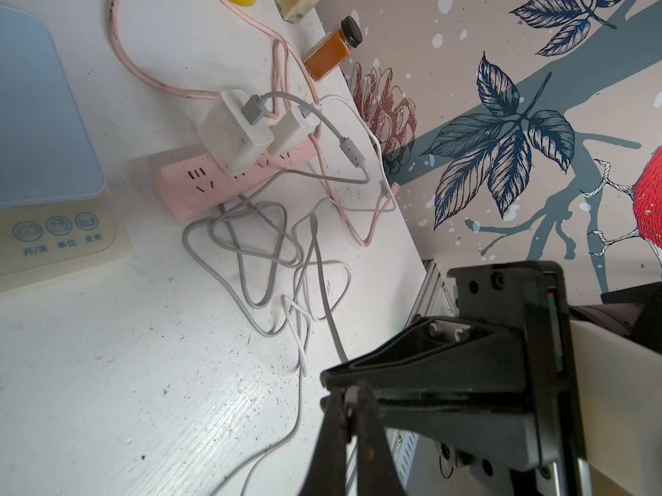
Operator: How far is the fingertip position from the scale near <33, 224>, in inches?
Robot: It measures 9.0 inches.
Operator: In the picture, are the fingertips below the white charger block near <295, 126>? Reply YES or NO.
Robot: YES.
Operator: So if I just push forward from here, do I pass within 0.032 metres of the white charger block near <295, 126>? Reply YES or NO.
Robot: NO
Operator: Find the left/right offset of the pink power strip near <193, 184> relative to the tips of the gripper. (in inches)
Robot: Just about 5.6 inches to the left.
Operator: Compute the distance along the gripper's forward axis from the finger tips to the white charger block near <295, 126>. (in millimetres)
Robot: 279 millimetres more.
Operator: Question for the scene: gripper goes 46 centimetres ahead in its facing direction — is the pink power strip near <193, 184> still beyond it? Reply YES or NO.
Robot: NO
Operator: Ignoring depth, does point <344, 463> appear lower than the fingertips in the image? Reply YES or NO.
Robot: YES.
